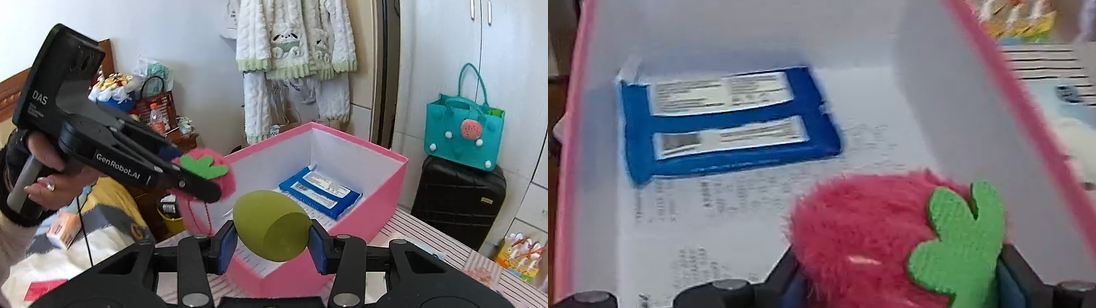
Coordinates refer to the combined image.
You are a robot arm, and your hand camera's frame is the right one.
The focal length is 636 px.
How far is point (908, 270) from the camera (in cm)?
12.5
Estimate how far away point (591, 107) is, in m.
0.28
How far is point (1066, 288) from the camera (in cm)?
11.4
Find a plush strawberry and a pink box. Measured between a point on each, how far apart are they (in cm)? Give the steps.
Plush strawberry: at (895, 292), depth ≈ 12.4 cm
Pink box: at (1064, 173), depth ≈ 26.1 cm
Offset in the image plane ≈ 7.1 cm
Depth offset = 26.1 − 12.4 = 13.7 cm
Straight-line distance = √(offset in the image plane² + depth offset²) = √(7.1² + 13.7²) = 15.4 cm
